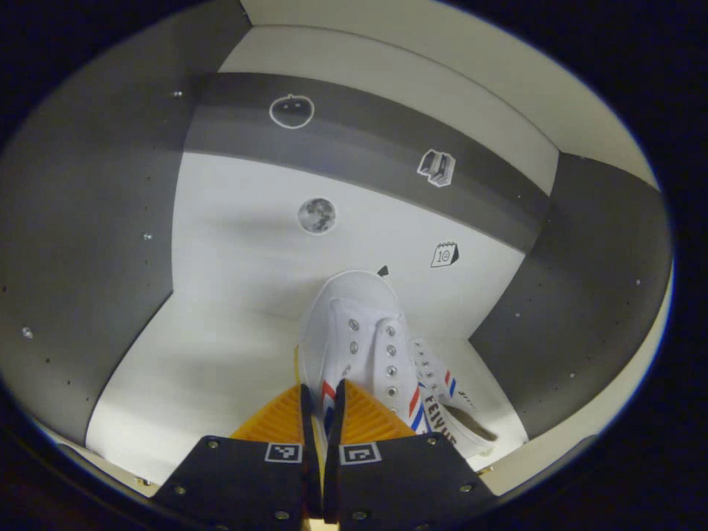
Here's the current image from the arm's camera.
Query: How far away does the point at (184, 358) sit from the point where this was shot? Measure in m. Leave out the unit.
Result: 0.165
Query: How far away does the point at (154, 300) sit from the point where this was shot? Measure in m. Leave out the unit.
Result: 0.203
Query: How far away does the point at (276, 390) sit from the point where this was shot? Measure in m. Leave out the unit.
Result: 0.181
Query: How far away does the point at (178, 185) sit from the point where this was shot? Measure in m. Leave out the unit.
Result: 0.199
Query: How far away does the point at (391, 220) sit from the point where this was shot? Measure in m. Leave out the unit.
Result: 0.264
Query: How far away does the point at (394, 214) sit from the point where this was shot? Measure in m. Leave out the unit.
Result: 0.262
